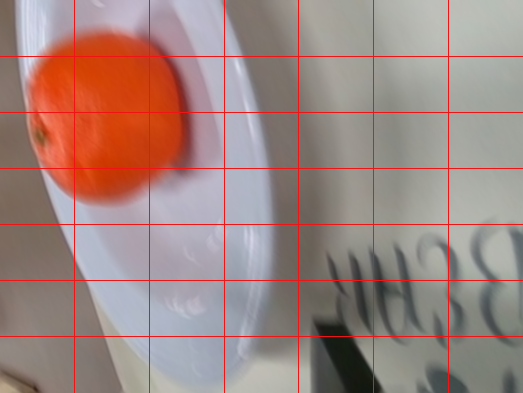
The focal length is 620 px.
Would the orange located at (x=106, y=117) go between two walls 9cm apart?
yes
